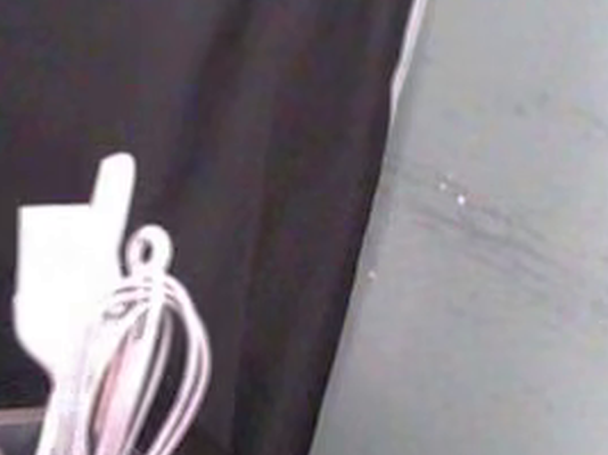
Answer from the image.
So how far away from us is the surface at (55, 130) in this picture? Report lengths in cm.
85.9 cm
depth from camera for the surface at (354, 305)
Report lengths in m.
1.008 m
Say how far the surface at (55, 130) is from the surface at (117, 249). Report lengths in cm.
59.3 cm
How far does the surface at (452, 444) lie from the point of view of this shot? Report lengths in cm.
89.6 cm
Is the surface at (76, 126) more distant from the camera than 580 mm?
yes
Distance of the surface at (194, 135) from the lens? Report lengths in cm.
92.3 cm
